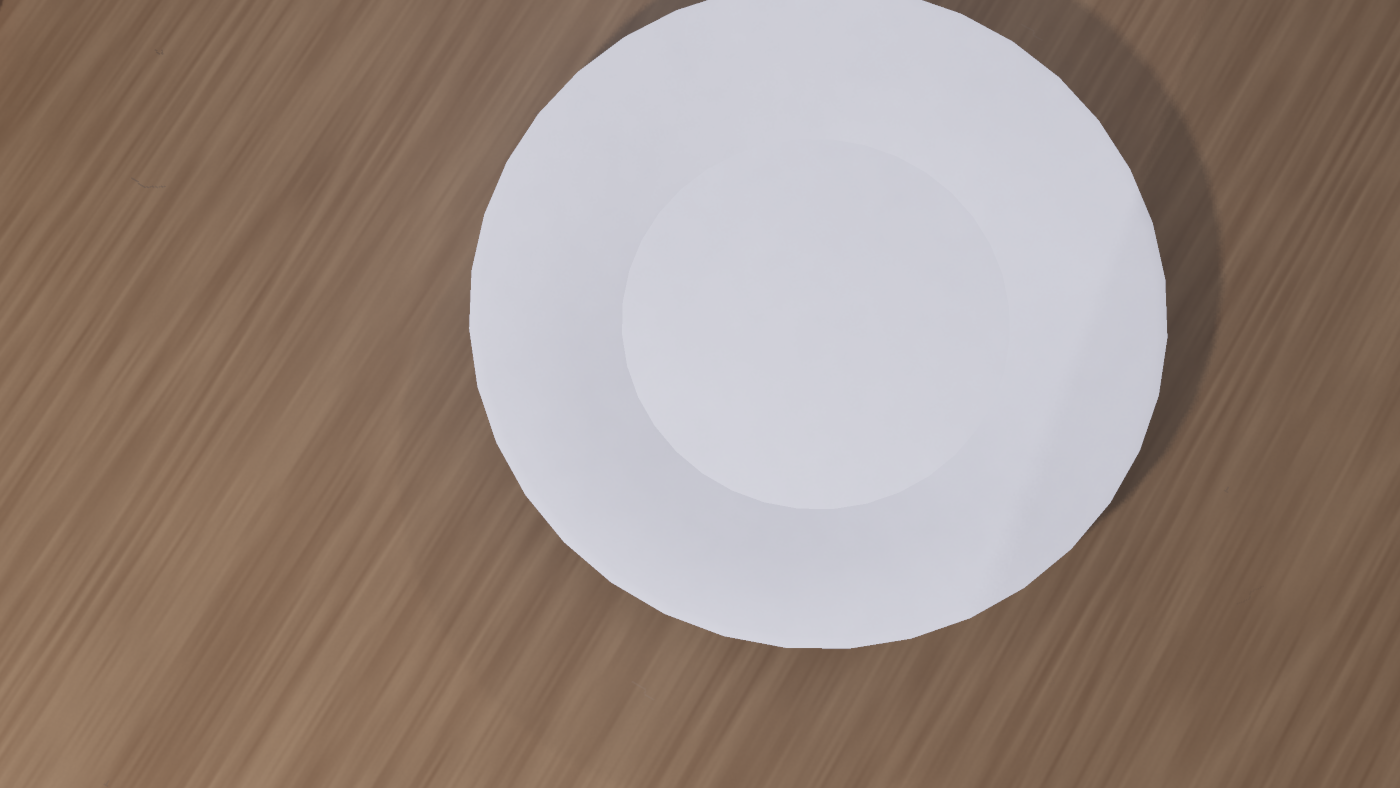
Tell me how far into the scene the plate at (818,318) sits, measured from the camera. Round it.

Looks like 0.69 m.

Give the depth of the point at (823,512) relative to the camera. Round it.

That's 0.67 m.

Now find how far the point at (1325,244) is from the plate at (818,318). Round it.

About 0.14 m apart.

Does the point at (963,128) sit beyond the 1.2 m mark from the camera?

no

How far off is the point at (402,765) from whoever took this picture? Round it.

Depth: 0.66 m.

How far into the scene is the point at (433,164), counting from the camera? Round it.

It's about 0.70 m away.

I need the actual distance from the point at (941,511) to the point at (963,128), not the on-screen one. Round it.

0.11 m or so.

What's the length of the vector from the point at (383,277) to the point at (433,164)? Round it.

Estimated: 0.04 m.

